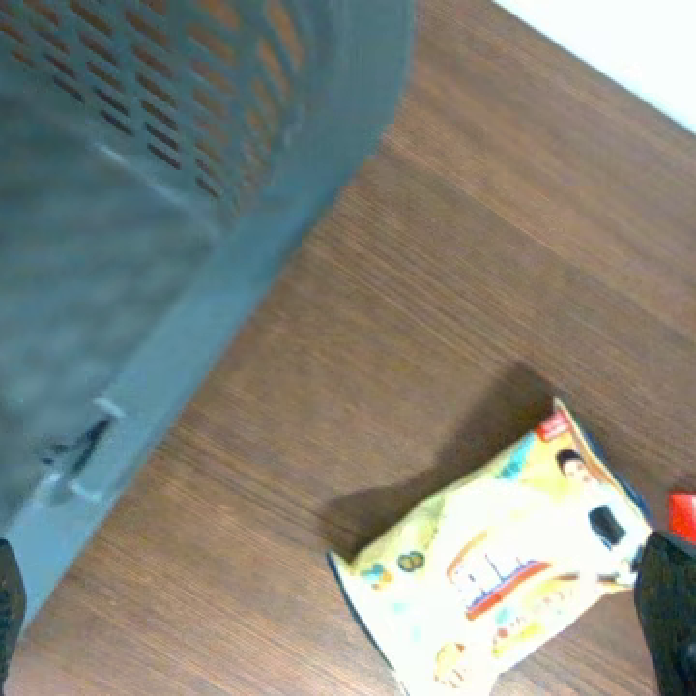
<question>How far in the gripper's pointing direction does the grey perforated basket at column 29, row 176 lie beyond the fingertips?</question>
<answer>I'd say 32.6 centimetres.</answer>
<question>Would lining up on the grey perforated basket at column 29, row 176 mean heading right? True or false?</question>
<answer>False</answer>
